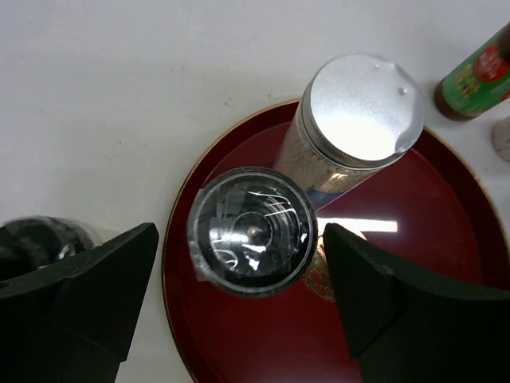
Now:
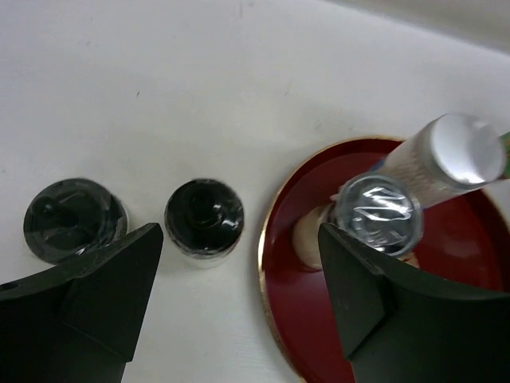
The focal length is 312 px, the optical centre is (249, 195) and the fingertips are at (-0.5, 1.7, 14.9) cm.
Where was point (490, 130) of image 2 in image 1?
[401, 71]
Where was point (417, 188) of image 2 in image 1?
[316, 174]
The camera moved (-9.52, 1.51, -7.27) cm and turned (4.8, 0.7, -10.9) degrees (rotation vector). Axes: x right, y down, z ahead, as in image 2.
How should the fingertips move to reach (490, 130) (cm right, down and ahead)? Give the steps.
Match in image 1: (401, 71)
Lens distortion: small
With the camera's turn undone = (401, 71) rotated by (-4.8, -0.7, 10.9) degrees = (410, 130)
Shift in x = 410 - 490 = -80 px
Pixels from centre = 410 - 249 = 161 px
Depth = (focal length * move right - pixels from centre * move ahead) / shift = (312 * (-9.52) - 161 * (-7.27)) / (-80) = (-2970.24 - (-1170.47)) / (-80) = -1799.77 / (-80) = 22.5 cm
Right of the camera ≈ 17.7 cm
Down from the camera ≈ -4.8 cm
Offset = (right, down, depth) - fingertips = (17.7, -4.8, 22.5) - (-0.5, 1.7, 14.9) = (18.2, -6.5, 7.6) cm
Between the fingers? no
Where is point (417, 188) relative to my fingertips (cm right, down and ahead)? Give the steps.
Match in image 1: (316, 174)
Lens distortion: small
With the camera's turn undone = (316, 174) rotated by (-4.8, -0.7, 10.9) degrees = (312, 213)
Shift in x = 312 - 417 = -105 px
Pixels from centre = 312 - 249 = 63 px
Depth = (focal length * move right - pixels from centre * move ahead) / shift = (312 * (-9.52) - 63 * (-7.27)) / (-105) = (-2970.24 - (-458.01)) / (-105) = -2512.23 / (-105) = 23.9 cm
Right of the camera = (x - centre x) * depth / focal length = (417 - 249) * 23.9 / 312 = 12.9 cm
Down from the camera = (y - centre y) * depth / focal length = (188 - 195) * 23.9 / 312 = -0.5 cm
Offset = (right, down, depth) - fingertips = (12.9, -0.5, 23.9) - (-0.5, 1.7, 14.9) = (13.4, -2.2, 9.0) cm
Between the fingers? no
